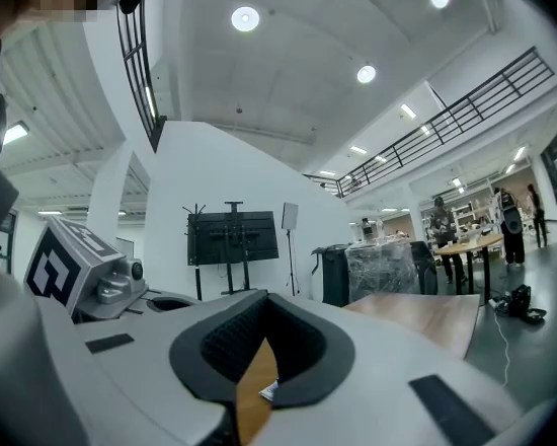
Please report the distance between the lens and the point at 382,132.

4654 mm

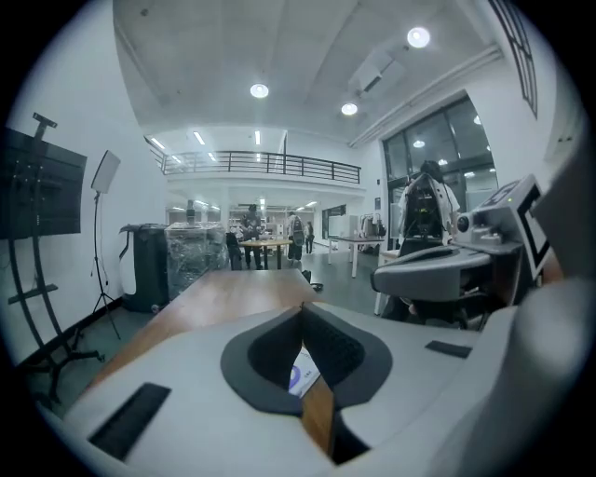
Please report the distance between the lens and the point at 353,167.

5424 mm

